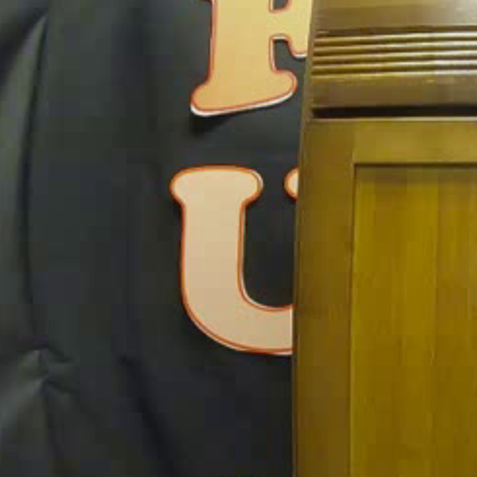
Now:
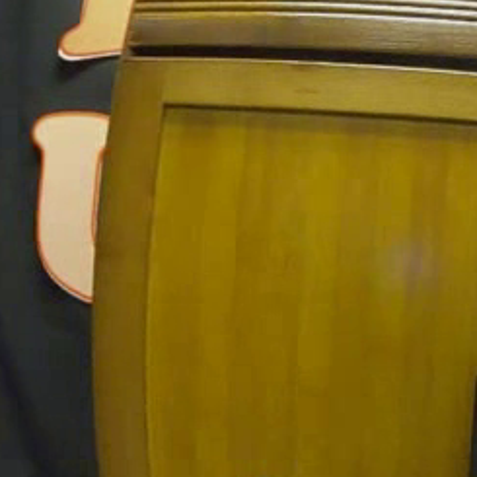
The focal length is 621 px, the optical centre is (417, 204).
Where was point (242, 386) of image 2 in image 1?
[445, 426]
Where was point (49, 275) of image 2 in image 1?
[195, 324]
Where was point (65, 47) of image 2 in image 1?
[197, 103]
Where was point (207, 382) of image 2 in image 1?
[410, 425]
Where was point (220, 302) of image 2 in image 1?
[423, 349]
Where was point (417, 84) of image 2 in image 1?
out of view
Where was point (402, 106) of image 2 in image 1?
out of view
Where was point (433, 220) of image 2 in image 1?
out of view
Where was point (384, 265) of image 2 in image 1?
out of view
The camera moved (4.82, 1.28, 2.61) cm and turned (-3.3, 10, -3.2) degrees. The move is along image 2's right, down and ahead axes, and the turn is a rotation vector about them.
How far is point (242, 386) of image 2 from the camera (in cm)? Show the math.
Match in image 1: (445, 426)
Lens distortion: too large to triangulate
Depth by eye ≈ 34.5 cm
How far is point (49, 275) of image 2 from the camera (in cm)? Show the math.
Match in image 1: (195, 324)
Lens distortion: too large to triangulate
Depth by eye ≈ 82.9 cm
